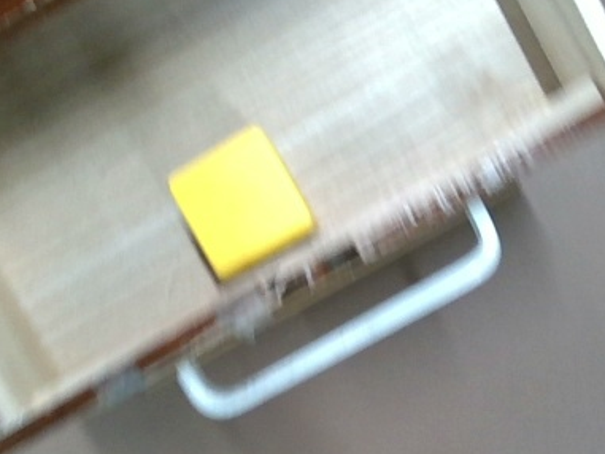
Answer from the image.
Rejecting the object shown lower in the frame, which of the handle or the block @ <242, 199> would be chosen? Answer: the block
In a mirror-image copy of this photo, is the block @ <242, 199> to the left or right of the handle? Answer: right
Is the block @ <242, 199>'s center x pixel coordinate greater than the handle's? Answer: no
